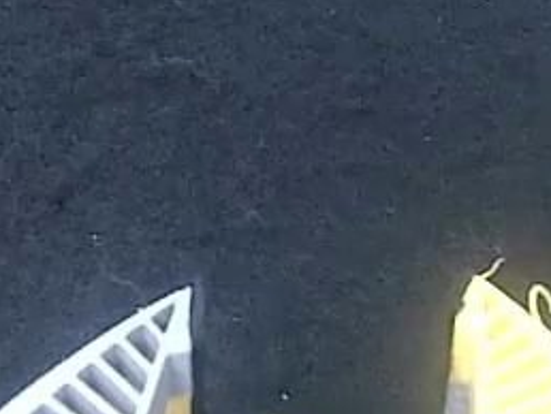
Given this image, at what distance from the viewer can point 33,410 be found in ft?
0.361

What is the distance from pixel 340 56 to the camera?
0.771ft

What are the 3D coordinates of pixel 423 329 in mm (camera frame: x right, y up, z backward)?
(31, -26, -205)

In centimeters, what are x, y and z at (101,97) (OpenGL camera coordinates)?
(-3.9, 2.4, -21.7)

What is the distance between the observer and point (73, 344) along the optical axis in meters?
0.189

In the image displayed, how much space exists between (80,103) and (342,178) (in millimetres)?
60

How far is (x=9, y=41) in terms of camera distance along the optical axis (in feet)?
0.719

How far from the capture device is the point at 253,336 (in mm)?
197

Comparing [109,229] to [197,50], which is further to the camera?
[197,50]

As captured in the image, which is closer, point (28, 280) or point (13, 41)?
point (28, 280)

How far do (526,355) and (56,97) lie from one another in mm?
131

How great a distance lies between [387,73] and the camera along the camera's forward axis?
23.5cm

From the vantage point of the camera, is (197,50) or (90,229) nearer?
(90,229)

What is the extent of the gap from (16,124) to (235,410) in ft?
0.252

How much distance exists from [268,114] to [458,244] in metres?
0.052

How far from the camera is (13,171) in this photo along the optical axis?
0.669 feet

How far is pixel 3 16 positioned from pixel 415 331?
0.380ft

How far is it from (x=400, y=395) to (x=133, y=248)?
0.204 ft

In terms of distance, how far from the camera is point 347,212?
0.215m

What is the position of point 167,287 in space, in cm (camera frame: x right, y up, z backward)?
(-2.2, -1.6, -19.8)

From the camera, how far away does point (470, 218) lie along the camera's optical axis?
0.722 feet
